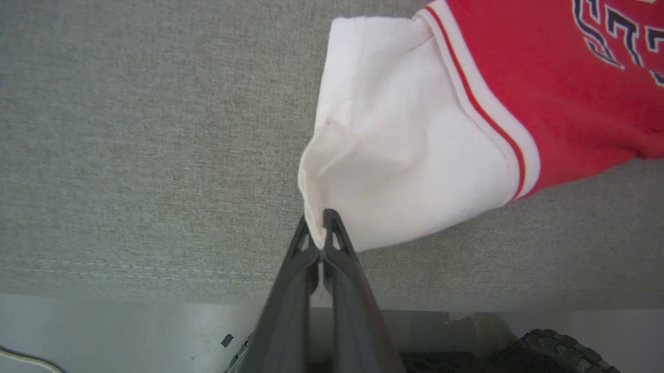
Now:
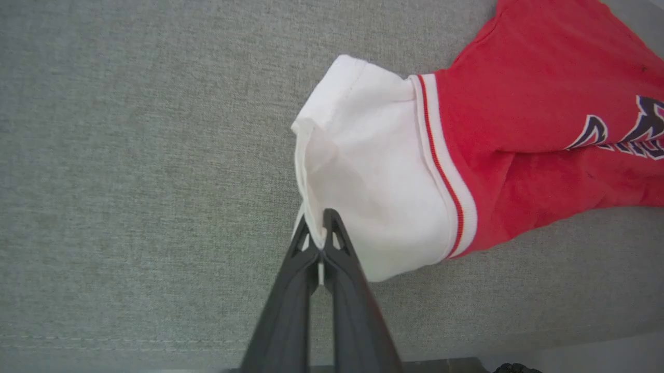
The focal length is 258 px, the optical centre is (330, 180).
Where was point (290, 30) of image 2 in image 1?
out of view
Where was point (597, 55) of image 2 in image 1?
out of view
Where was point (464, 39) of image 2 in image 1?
out of view
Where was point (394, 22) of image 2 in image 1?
out of view
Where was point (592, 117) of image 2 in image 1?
out of view
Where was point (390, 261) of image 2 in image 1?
[462, 199]
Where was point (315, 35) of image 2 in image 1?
out of view
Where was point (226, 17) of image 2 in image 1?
out of view
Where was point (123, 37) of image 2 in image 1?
out of view
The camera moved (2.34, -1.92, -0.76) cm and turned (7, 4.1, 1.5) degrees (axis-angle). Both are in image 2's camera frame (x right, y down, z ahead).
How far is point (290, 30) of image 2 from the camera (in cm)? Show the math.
Match in image 1: out of view, so can't triangulate
Depth by eye ≈ 15.3 cm
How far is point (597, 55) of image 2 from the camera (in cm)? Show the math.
Match in image 1: out of view, so can't triangulate
Depth by eye ≈ 18.6 cm
